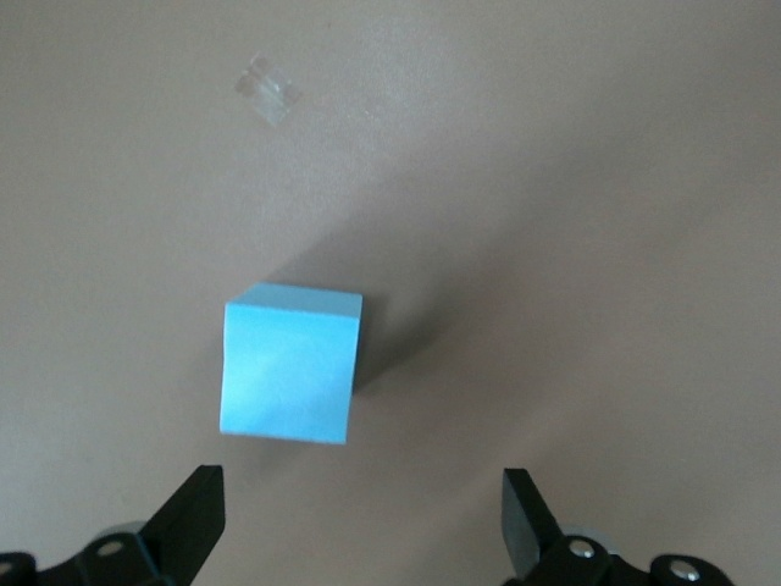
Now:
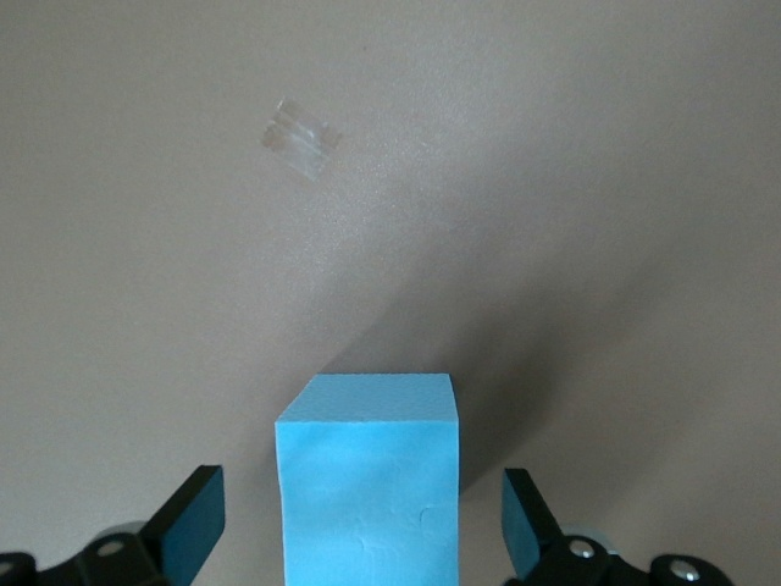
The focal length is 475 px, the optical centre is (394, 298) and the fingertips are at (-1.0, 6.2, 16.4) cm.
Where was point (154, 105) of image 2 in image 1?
[144, 37]
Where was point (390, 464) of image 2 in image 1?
[307, 344]
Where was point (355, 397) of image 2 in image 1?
[287, 298]
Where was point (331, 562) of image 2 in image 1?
[256, 412]
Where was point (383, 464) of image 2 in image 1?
[302, 344]
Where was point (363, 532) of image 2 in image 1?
[282, 392]
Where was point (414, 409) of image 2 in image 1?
[329, 307]
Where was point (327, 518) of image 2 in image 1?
[257, 379]
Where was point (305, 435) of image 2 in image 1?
[247, 316]
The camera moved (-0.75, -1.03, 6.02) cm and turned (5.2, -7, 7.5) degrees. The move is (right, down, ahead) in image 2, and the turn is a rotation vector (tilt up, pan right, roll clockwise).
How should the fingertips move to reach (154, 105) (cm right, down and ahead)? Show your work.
Match in image 1: (144, 37)
Lens distortion: small
With the camera's turn undone = (144, 37) rotated by (-5.2, 7, -7.5) degrees = (196, 130)
Shift in x = 196 - 154 = 42 px
Pixels from centre = 196 - 394 = -198 px
Depth = (focal length · move right - pixels from centre · move ahead) / shift = (475 · (-0.75) - (-198) · 6.02) / 42 = (-356.25 - (-1191.96)) / 42 = 835.71 / 42 = 19.9 cm
Right of the camera ≈ -10.2 cm
Down from the camera ≈ -8.2 cm
Offset = (right, down, depth) - fingertips = (-10.2, -8.2, 19.9) - (-1.0, 6.2, 16.4) = (-9.2, -14.4, 3.5) cm
Would closing now pinch that exact spot? no
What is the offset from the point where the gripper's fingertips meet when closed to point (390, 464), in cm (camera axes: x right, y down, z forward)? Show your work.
Match in image 1: (307, 344)
Lens distortion: small
With the camera's turn undone = (307, 344) rotated by (-5.2, 7, -7.5) degrees = (375, 394)
Shift in y = 394 - 464 = -70 px
Pixels from centre = 394 - 298 = 96 px
Depth = (focal length · move down - pixels from centre · move ahead) / shift = (475 · (-1.03) - 96 · 6.02) / (-70) = (-489.25 - 577.92) / (-70) = -1067.17 / (-70) = 15.2 cm
Right of the camera = (x - centre x) · depth / focal length = (390 - 394) · 15.2 / 475 = -0.1 cm
Down from the camera = (y - centre y) · depth / focal length = (464 - 298) · 15.2 / 475 = 5.3 cm
Offset = (right, down, depth) - fingertips = (-0.1, 5.3, 15.2) - (-1.0, 6.2, 16.4) = (0.9, -0.9, -1.2) cm
Would closing now pinch that exact spot? yes
